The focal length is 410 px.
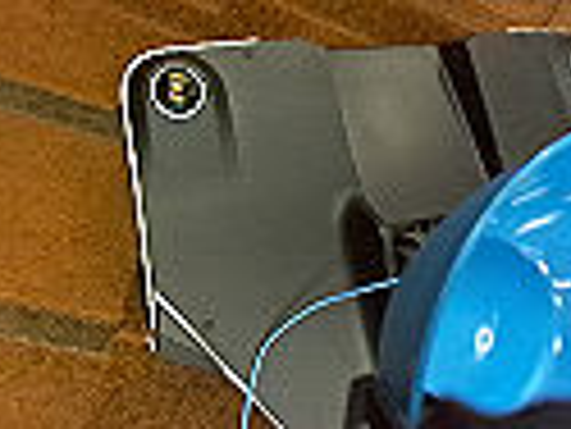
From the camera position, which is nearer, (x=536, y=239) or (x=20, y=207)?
(x=536, y=239)

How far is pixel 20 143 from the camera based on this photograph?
0.660 meters

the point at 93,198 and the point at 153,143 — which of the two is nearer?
the point at 153,143

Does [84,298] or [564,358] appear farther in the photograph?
[84,298]

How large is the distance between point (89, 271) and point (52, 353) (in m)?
0.133

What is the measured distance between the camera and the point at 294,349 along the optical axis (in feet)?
1.308

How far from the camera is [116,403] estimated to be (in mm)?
671

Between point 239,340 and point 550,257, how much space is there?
288 mm

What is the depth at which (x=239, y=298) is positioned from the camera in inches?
15.66

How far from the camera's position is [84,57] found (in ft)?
2.253

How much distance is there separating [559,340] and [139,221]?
1.138 ft

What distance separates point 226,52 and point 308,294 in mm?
271

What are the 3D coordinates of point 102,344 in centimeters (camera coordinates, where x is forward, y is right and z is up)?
(66.9, -28.5, -20.5)

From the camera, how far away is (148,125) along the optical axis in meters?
0.421

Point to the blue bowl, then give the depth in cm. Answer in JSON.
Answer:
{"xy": [568, 285], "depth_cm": 17.5}

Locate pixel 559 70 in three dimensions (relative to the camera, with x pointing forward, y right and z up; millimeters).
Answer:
(550, 378, 199)

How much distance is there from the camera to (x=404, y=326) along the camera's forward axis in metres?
0.130

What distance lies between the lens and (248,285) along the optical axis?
0.400 meters
